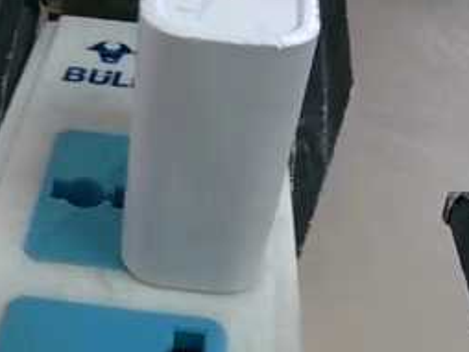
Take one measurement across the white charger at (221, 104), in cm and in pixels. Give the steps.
Real span ~ 2.4 cm
Edge pixels: (134, 98), (300, 110)
Span in the image = sqrt((300 - 134)**2 + (110 - 98)**2) = 166 px
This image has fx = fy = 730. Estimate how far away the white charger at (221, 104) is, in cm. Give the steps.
Distance from the camera = focal length * real span / span in the image = 730 * 2.4 / 166 = 10.6 cm
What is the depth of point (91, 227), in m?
0.135
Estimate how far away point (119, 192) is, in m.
0.142
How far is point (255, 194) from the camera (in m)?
0.113
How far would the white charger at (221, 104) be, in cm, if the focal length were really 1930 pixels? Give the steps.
Distance from the camera = focal length * real span / span in the image = 1930 * 2.4 / 166 = 27.9 cm
